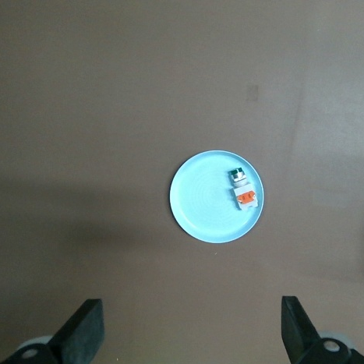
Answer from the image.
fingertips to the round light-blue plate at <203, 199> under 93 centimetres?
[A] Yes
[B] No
A
